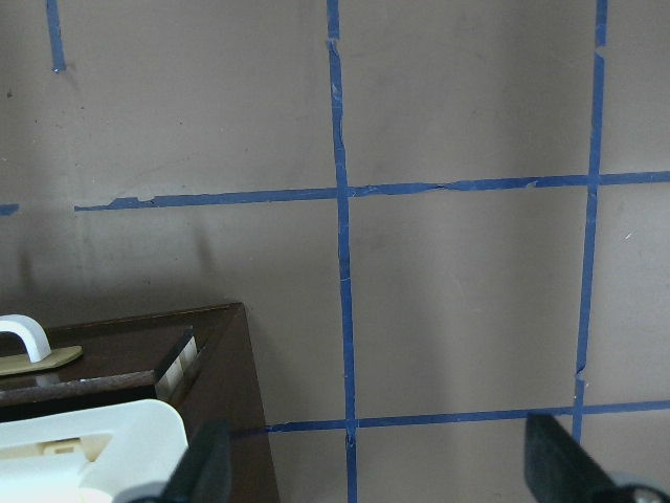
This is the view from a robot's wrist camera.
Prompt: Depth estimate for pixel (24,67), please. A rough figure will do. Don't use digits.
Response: Forty-three centimetres.

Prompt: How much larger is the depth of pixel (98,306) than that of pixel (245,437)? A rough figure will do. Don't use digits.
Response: Six centimetres.

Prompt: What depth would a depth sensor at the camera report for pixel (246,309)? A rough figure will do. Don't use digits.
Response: Forty-eight centimetres.

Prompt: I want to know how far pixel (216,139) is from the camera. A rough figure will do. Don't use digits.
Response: Forty-five centimetres.

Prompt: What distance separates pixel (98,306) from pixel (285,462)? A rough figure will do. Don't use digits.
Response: Twenty-five centimetres.

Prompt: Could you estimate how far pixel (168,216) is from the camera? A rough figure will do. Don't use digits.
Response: Forty-six centimetres.

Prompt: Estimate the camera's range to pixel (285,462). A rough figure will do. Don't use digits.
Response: Fifty-one centimetres.

